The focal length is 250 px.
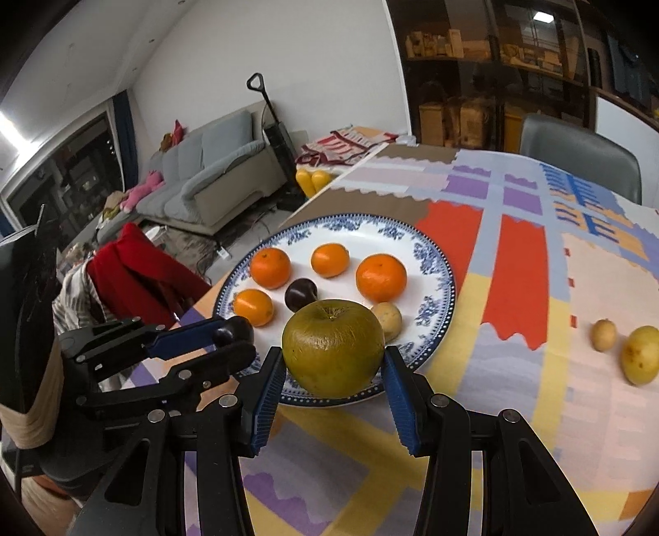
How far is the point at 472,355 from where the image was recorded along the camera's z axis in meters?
0.16

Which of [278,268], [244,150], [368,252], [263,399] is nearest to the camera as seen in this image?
[263,399]

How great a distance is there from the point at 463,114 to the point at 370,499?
4.329 feet

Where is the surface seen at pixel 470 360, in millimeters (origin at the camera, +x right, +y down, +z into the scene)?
(97, 54, 155)

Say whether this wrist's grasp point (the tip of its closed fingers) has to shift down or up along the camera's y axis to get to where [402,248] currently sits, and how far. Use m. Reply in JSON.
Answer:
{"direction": "up", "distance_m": 0.071}

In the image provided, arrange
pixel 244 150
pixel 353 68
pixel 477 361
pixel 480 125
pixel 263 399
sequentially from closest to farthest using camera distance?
1. pixel 263 399
2. pixel 477 361
3. pixel 480 125
4. pixel 353 68
5. pixel 244 150

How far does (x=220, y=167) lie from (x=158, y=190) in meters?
1.92

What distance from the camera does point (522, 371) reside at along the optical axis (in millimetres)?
136

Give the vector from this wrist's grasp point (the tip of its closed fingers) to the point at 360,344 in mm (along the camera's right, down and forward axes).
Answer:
(10, -11, -25)

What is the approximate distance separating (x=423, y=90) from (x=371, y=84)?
453 millimetres

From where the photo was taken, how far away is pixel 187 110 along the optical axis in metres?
2.06

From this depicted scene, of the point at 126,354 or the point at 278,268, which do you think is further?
the point at 278,268

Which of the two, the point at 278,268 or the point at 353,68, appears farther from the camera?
the point at 353,68

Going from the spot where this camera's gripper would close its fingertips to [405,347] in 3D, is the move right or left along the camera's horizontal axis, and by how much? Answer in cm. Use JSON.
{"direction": "right", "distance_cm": 4.7}

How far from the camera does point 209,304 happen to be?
250 millimetres

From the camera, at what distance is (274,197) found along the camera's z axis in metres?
2.08

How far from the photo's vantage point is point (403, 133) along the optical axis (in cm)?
130.8

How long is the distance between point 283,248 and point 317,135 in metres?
1.70

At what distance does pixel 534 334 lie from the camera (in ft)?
0.49

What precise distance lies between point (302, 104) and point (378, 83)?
0.60 meters

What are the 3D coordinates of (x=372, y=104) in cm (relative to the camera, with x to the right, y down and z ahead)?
(23.9, -109.9, 125.5)

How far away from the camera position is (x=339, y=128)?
149.9 centimetres

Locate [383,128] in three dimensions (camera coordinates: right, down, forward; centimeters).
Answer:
(31.1, -97.1, 134.9)

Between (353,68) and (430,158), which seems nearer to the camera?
(430,158)

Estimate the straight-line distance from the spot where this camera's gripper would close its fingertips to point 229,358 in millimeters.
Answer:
60

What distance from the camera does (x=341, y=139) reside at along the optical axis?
4.208 ft

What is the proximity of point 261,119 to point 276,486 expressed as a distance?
2.09 m
